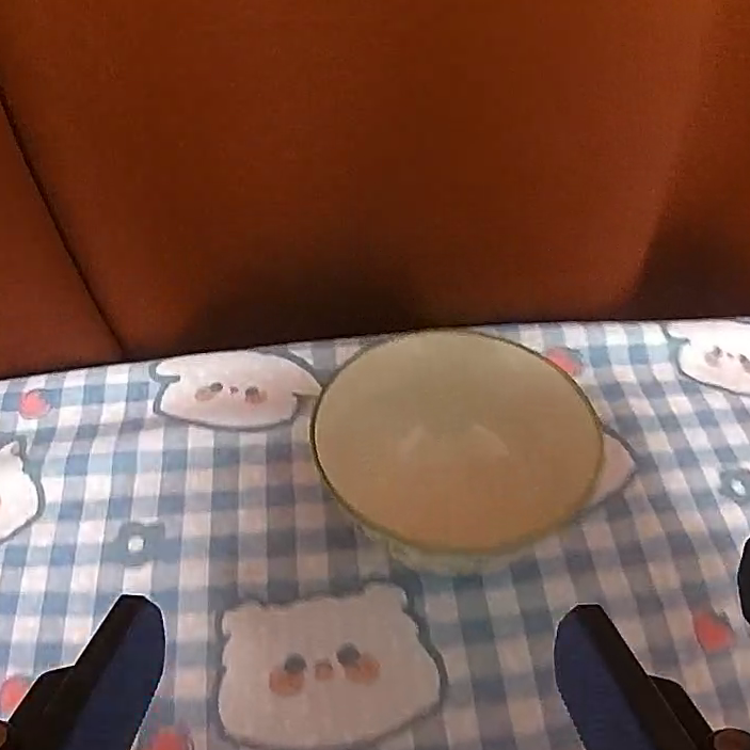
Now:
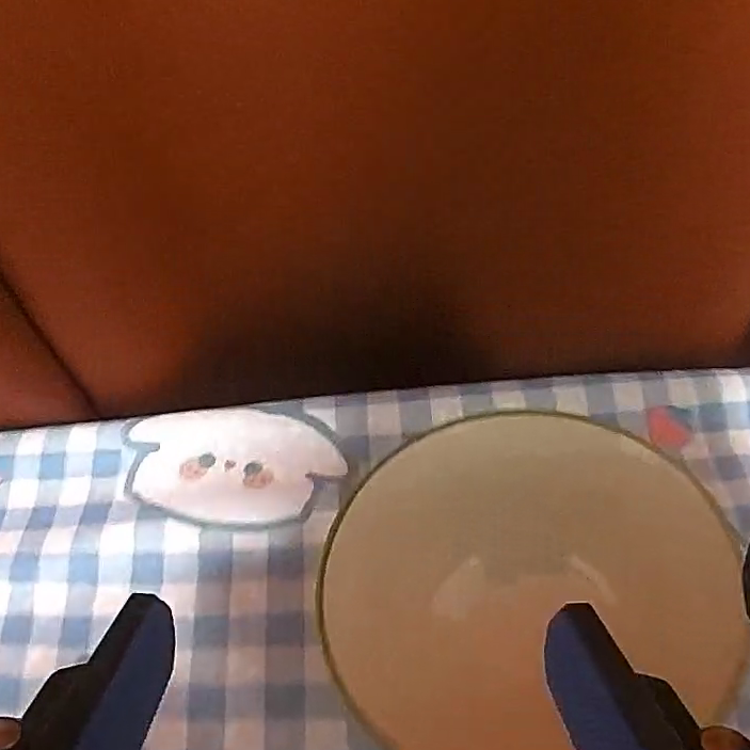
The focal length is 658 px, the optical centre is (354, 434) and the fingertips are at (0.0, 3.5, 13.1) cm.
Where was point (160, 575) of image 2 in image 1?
[184, 465]
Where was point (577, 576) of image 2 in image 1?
[484, 438]
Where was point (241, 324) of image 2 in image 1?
[246, 280]
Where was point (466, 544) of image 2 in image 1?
[410, 419]
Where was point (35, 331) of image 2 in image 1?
[84, 284]
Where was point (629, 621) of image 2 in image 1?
[522, 475]
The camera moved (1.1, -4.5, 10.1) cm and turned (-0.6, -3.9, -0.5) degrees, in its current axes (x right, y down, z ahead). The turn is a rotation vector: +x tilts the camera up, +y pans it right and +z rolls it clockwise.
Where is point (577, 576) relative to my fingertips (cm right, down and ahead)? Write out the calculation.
In image 1: (484, 438)
Lens distortion: large, but it mostly cancels out here
Without the rotation = (484, 438) rotated by (0.6, 3.9, 0.5) degrees = (531, 432)
Disparity in y = 432 - 576 = -144 px
Pixels from centre = 432 - 434 = -2 px
Depth = (focal length * move down - pixels from centre * move ahead) / disparity = (658 * (-4.5) - (-2) * 10.1) / (-144) = (-2961 - (-20.2)) / (-144) = -2940.8 / (-144) = 20.4 cm
Right of the camera ~ 7.3 cm
Down from the camera ~ 4.7 cm
Offset = (right, down, depth) - fingertips = (7.3, 4.7, 20.4) - (0.0, 3.5, 13.1) = (7.3, 1.2, 7.3) cm
Between the fingers? no
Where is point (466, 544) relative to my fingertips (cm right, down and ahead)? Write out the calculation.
In image 1: (410, 419)
Lens distortion: small
Without the rotation = (410, 419) rotated by (0.6, 3.9, 0.5) degrees = (456, 413)
Disparity in y = 413 - 544 = -131 px
Pixels from centre = 413 - 434 = -21 px
Depth = (focal length * move down - pixels from centre * move ahead) / disparity = (658 * (-4.5) - (-21) * 10.1) / (-131) = (-2961 - (-212.1)) / (-131) = -2748.9 / (-131) = 21.0 cm
Right of the camera ~ 3.7 cm
Down from the camera ~ 3.6 cm
Offset = (right, down, depth) - fingertips = (3.7, 3.6, 21.0) - (0.0, 3.5, 13.1) = (3.7, 0.1, 7.9) cm
Between the fingers? no
